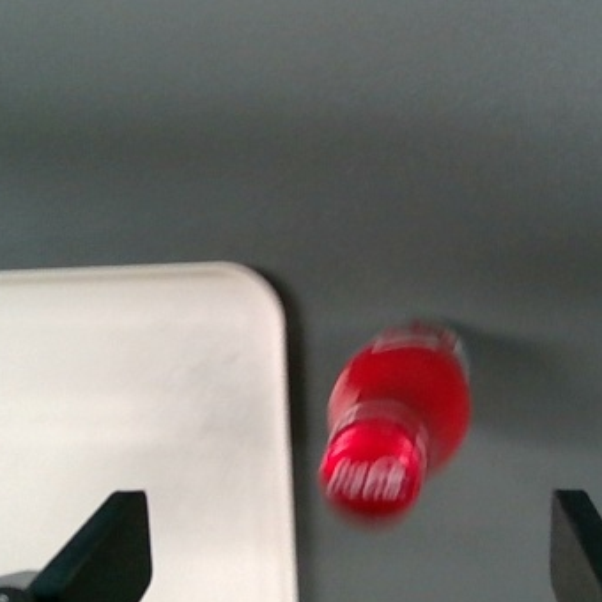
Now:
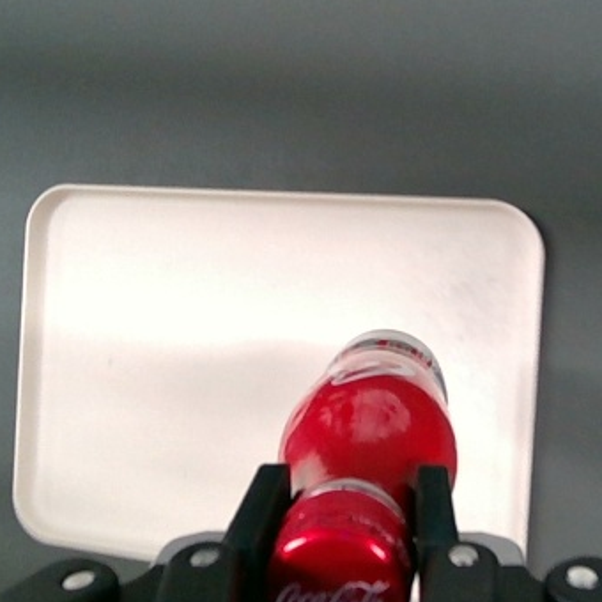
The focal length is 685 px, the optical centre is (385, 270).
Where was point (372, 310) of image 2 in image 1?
[96, 409]
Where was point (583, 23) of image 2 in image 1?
[309, 39]
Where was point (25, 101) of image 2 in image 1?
out of view
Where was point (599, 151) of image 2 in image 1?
[341, 193]
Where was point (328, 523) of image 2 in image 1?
moved
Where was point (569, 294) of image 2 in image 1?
[323, 368]
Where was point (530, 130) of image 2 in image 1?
[259, 173]
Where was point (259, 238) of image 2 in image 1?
out of view
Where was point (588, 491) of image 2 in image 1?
[368, 599]
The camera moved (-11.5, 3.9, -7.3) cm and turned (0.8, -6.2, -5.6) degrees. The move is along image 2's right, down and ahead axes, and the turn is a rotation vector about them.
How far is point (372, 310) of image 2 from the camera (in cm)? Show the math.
In image 1: (96, 409)
Lens distortion: small
With the camera's turn undone = (96, 409) rotated by (-0.8, 6.2, 5.6) degrees = (167, 389)
Disparity in x = 167 - 372 = -205 px
Pixels from centre = 167 - 385 = -218 px
Depth = (focal length * move right - pixels from centre * move ahead) / disparity = (685 * (-11.5) - (-218) * (-7.3)) / (-205) = (-7877.5 - 1591.4) / (-205) = -9468.9 / (-205) = 46.2 cm
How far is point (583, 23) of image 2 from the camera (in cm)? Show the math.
In image 1: (309, 39)
Lens distortion: small
With the camera's turn undone = (309, 39) rotated by (-0.8, 6.2, 5.6) degrees = (406, 48)
Disparity in x = 406 - 583 = -177 px
Pixels from centre = 406 - 385 = 21 px
Depth = (focal length * move right - pixels from centre * move ahead) / disparity = (685 * (-11.5) - 21 * (-7.3)) / (-177) = (-7877.5 - (-153.3)) / (-177) = -7724.2 / (-177) = 43.6 cm
